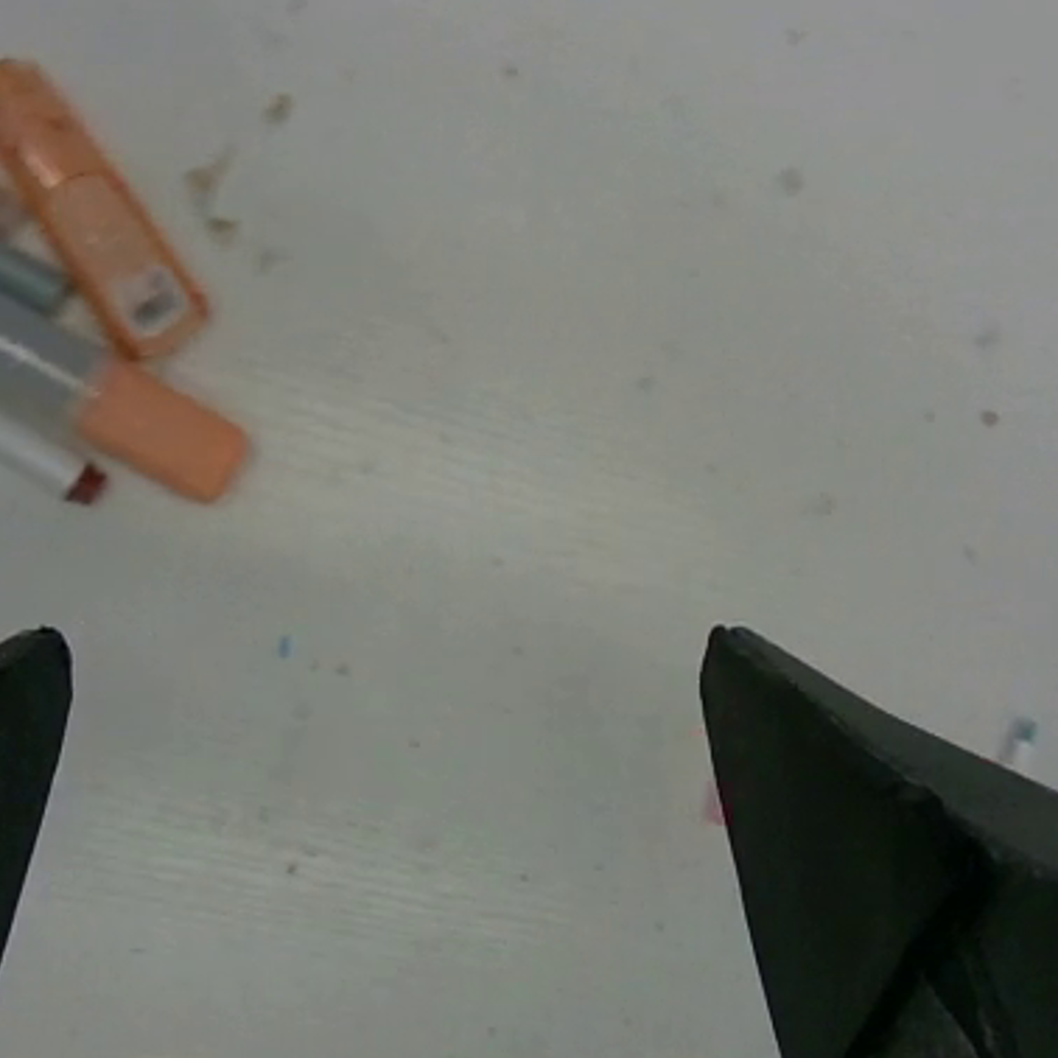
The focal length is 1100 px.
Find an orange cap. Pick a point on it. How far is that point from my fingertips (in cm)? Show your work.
Where the fingertips would meet: pixel (399, 656), depth: about 14.8 cm
Orange cap: pixel (135, 418), depth: about 28.3 cm
Ahead = object depth - fingertip depth = 28.3 - 14.8 = 13.5 cm
Right of the fingertips: about -7.6 cm
Down from the fingertips: about -3.9 cm
Straight-line distance = sqrt(ahead^2 + right^2 + down^2) = sqrt(13.5^2 + (-7.6)^2 + (-3.9)^2) = 16.0 cm
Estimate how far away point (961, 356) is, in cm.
36.8
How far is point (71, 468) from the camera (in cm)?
28.9
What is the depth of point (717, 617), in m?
0.345
